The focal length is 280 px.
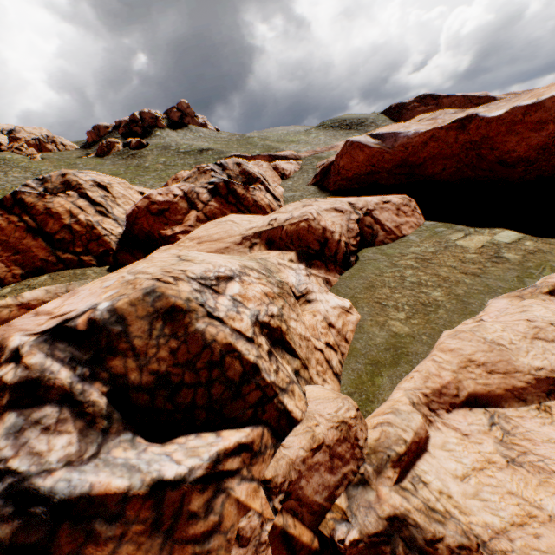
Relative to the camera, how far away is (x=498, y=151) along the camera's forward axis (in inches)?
1009

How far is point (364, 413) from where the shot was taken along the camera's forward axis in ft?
34.9

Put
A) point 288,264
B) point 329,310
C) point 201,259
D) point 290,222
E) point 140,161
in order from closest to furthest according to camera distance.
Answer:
1. point 201,259
2. point 329,310
3. point 288,264
4. point 290,222
5. point 140,161

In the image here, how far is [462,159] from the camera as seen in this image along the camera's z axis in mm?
27828

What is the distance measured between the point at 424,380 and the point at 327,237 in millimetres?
10953

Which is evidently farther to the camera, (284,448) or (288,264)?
(288,264)

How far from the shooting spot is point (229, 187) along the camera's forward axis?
2656 cm

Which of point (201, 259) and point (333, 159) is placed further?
point (333, 159)

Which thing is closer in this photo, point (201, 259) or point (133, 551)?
point (133, 551)

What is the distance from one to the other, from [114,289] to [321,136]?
213 feet

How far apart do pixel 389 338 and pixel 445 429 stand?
524 centimetres

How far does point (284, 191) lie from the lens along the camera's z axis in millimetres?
36625

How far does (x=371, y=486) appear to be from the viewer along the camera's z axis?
7.15 meters

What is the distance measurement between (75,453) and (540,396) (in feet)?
41.6

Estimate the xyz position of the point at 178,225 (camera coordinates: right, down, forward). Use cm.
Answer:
(-866, -450, 2420)

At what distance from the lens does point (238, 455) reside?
6410 millimetres

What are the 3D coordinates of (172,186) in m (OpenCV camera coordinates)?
(-9.82, -8.45, 25.88)

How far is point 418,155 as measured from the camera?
28.4 metres

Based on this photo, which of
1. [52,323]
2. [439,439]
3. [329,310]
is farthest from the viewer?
[329,310]

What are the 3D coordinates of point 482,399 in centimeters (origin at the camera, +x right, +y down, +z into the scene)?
(655, 389, 887)

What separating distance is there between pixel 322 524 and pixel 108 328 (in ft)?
23.5

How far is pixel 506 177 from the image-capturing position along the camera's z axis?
2720 cm

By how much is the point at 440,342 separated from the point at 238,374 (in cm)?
809
